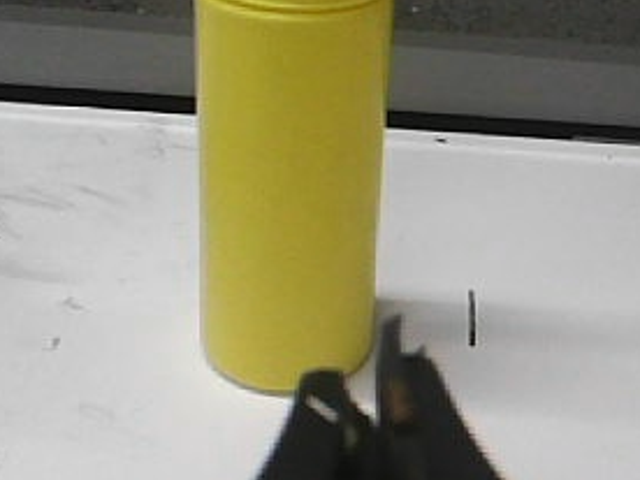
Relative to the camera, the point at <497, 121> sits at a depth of 23.7 in.
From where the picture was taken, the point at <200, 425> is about 15.6 in away.
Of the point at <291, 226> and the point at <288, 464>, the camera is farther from the point at <291, 226>.
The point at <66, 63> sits 23.7 in from the camera.
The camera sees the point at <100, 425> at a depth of 15.5 in.
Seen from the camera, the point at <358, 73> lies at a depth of 13.2 in.
